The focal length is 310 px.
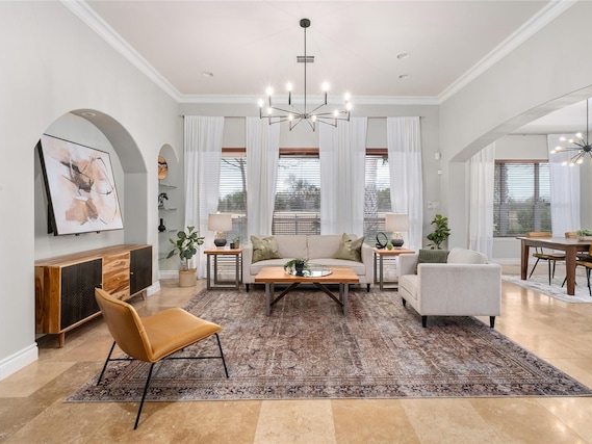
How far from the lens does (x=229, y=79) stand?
5045 mm

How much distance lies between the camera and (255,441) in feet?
5.70

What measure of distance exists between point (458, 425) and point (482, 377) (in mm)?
672

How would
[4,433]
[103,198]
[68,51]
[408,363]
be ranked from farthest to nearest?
1. [103,198]
2. [68,51]
3. [408,363]
4. [4,433]

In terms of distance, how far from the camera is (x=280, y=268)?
434 cm

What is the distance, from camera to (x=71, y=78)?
3218mm

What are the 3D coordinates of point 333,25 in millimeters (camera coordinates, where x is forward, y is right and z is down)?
(3494, 428, -2222)

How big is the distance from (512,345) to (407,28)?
11.7 feet

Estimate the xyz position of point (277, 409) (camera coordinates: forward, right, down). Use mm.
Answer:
(2011, -118, 1209)

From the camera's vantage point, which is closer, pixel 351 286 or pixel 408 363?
pixel 408 363

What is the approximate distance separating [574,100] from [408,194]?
9.27 ft

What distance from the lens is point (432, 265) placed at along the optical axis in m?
3.27

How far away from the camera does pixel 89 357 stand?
2.80 metres

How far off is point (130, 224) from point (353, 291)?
358 cm

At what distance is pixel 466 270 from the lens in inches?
127

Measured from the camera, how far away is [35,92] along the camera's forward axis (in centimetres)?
277

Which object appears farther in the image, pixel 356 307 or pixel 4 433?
pixel 356 307

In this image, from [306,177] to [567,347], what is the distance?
14.9 feet

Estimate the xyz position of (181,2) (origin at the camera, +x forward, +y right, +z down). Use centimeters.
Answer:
(318, -115, -222)

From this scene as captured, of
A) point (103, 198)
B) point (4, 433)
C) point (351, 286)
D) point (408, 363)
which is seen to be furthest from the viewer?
point (351, 286)

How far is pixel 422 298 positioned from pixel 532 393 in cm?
126

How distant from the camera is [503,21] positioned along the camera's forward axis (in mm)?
3419

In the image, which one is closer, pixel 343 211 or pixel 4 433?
pixel 4 433
